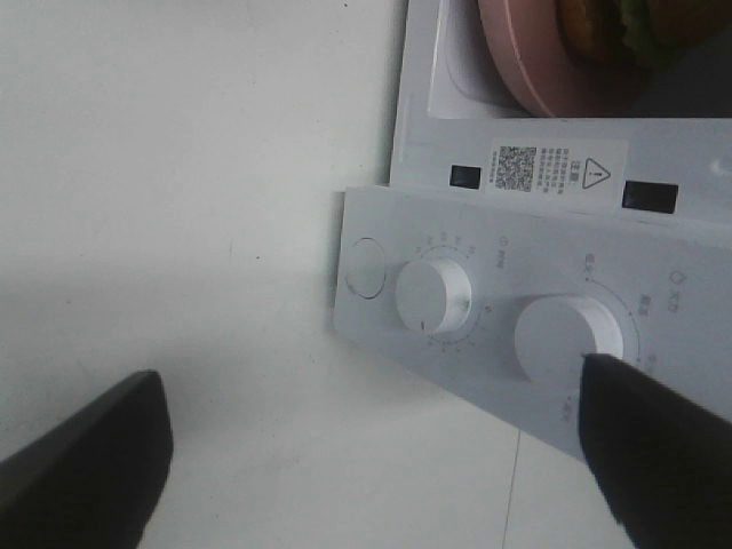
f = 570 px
Query: Imagine wiping the image blank with a sideways stroke beginning at the right border. Does the dish at [520, 57] vanish ahead of the centre point?
Result: Yes
Query: Would you need to subtract from the dish at [520, 57]'s x-coordinate to reach the centre's x?
Result: Yes
